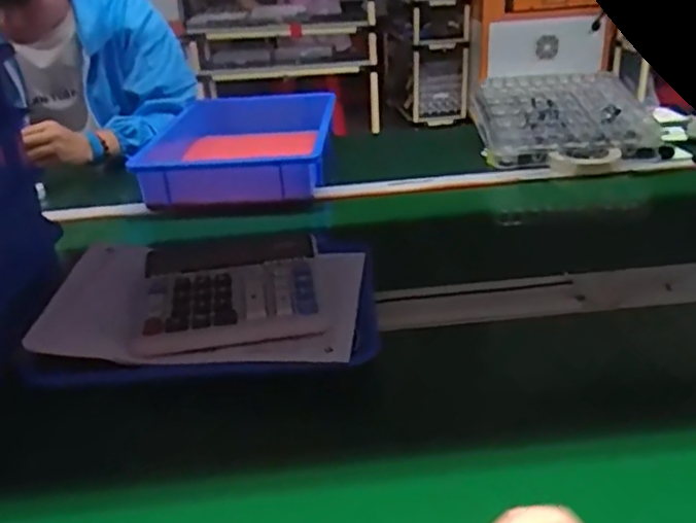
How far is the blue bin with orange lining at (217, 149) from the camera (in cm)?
115.1
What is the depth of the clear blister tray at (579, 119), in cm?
111.3
